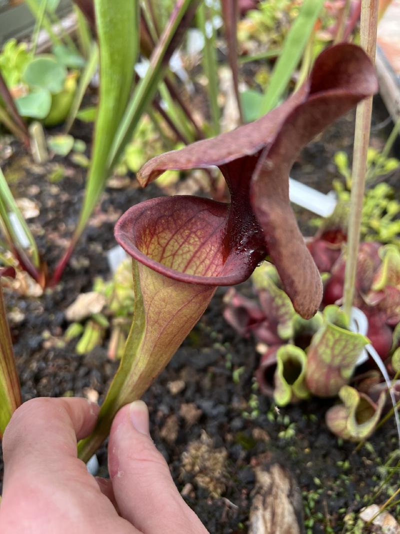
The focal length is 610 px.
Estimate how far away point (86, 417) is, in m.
0.300
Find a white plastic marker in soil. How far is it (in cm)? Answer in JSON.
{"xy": [312, 198], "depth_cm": 51.1}
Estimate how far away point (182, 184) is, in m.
0.546
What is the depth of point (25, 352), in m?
0.404
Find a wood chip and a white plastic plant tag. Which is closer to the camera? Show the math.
Wood chip: at (85, 306), depth ≈ 42.2 cm
White plastic plant tag: at (359, 329), depth ≈ 35.9 cm
Comparison: 35.9 < 42.2
Answer: white plastic plant tag
